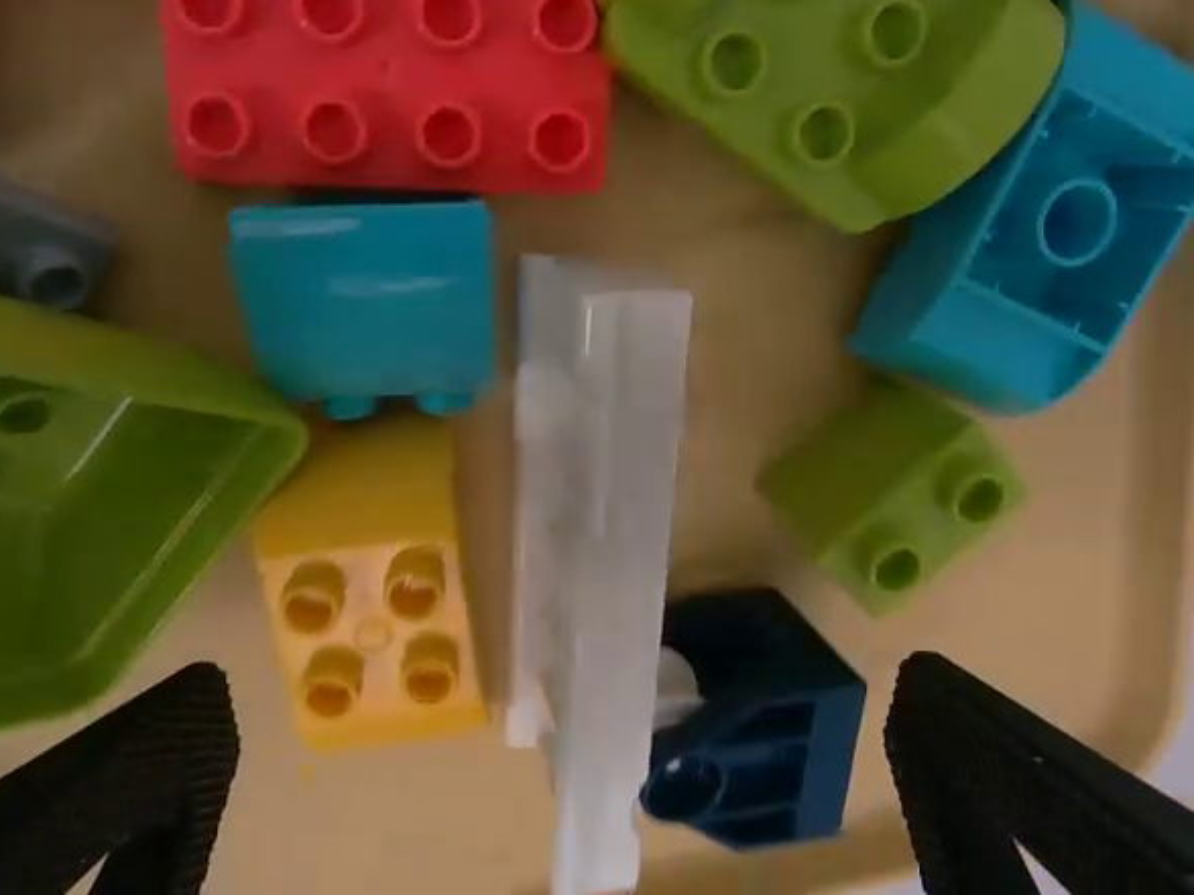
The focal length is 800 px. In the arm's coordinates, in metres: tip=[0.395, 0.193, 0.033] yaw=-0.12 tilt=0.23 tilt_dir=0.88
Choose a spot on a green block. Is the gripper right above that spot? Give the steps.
Green block: at (902, 479)
Going straight down, the gripper lands at: (540, 590)
Gap right in the picture ≈ 0.057 m
Gap up in the picture ≈ 0.016 m
Picture right, in the arm's axes = (cos(yaw), sin(yaw)) = (cos(-0.12), sin(-0.12)) = (0.993, -0.120)
Picture up, in the arm's axes = (-sin(yaw), cos(yaw)) = (0.120, 0.993)
Move = gap right × picture right + gap up × picture up = 0.057 × (0.993, -0.120) + 0.016 × (0.120, 0.993) = (0.059, 0.009) m
New position = tip + move = (0.395, 0.193) + (0.059, 0.009) = (0.454, 0.202) m
Length of the move = √(0.059² + 0.009²) = 0.060 m
Lined up (within 0.02 m)? 0.060 ≥ 0.02, so no
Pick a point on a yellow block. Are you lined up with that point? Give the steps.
Yellow block: at (354, 544)
Going straight down, the gripper lands at: (540, 590)
Gap right in the picture ≈ -0.028 m
Gap up in the picture ≈ 0.009 m
Picture right, in the arm's axes = (cos(yaw), sin(yaw)) = (cos(-0.12), sin(-0.12)) = (0.993, -0.120)
Picture up, in the arm's axes = (-sin(yaw), cos(yaw)) = (0.120, 0.993)
Move = gap right × picture right + gap up × picture up = -0.028 × (0.993, -0.120) + 0.009 × (0.120, 0.993) = (-0.027, 0.012) m
New position = tip + move = (0.395, 0.193) + (-0.027, 0.012) = (0.368, 0.205) m
Length of the move = √((-0.027)² + 0.012²) = 0.030 m
Lined up (within 0.02 m)? 0.030 ≥ 0.02, so no
